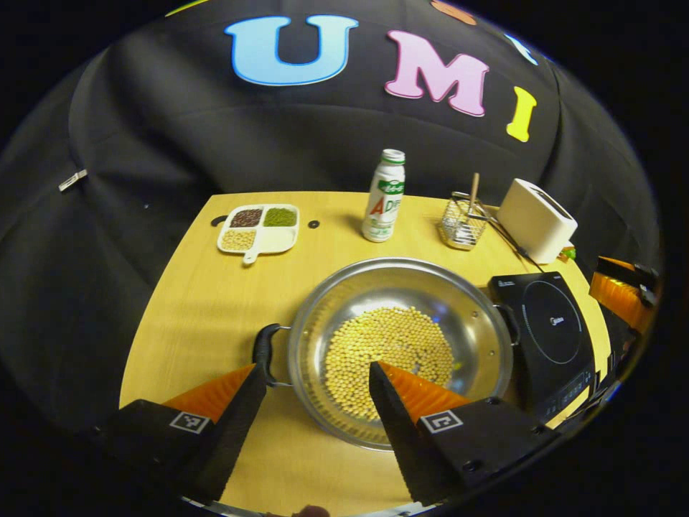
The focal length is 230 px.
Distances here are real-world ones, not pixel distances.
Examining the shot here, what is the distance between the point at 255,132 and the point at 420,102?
474mm

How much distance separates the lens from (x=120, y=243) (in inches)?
17.11

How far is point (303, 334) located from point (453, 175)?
2.421ft

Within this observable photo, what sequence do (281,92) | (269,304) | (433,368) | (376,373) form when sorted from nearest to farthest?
(376,373)
(433,368)
(269,304)
(281,92)

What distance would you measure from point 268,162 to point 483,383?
70.2 centimetres

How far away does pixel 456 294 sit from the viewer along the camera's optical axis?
0.309m

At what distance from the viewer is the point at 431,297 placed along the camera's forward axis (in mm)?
333

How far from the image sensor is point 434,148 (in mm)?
606

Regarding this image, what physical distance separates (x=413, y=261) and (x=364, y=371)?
0.185m

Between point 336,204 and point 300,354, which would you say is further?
point 336,204

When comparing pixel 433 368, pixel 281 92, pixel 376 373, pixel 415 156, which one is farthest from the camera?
pixel 415 156

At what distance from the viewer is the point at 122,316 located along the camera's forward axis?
17.14 inches

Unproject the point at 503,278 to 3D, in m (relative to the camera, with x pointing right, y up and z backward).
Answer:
(0.288, -0.039, -0.340)

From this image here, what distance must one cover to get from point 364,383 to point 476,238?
408 mm

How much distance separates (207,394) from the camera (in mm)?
79

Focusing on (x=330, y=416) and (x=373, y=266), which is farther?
(x=373, y=266)

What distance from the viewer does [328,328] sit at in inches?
11.69

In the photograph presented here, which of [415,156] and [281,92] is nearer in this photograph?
[281,92]

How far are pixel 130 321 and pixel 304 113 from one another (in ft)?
2.866

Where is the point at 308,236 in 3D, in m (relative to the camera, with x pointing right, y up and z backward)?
(-0.073, 0.051, -0.463)

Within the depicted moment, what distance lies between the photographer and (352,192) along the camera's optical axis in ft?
2.221

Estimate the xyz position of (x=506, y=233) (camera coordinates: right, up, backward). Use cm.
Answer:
(47.9, 8.3, -54.9)

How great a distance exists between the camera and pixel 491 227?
56.5 centimetres
